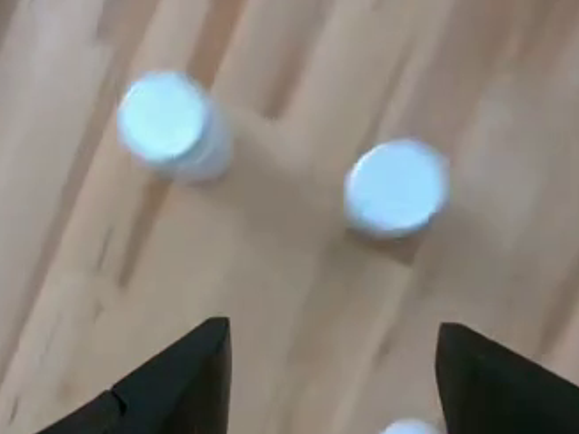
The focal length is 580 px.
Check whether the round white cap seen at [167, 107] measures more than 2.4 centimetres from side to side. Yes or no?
yes

